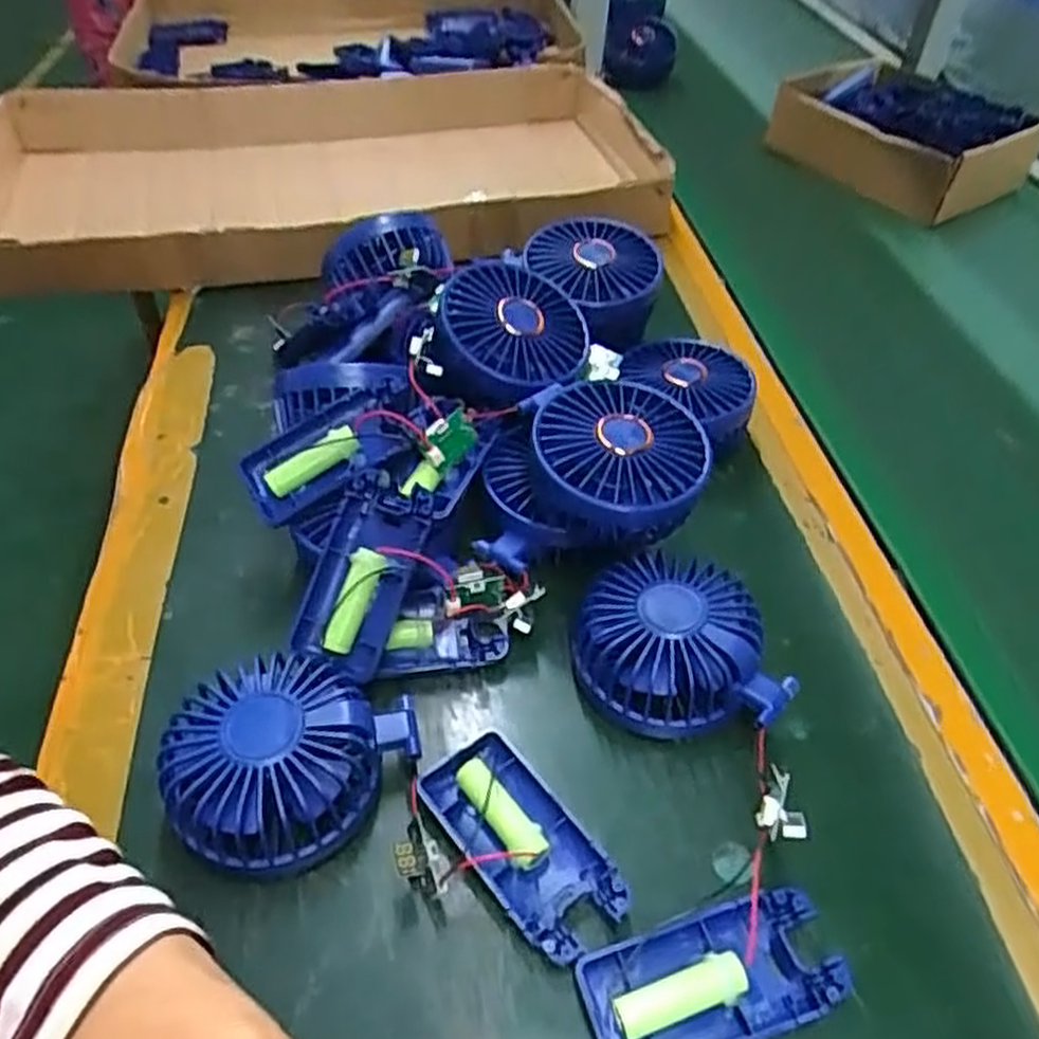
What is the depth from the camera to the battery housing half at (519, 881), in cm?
33.4
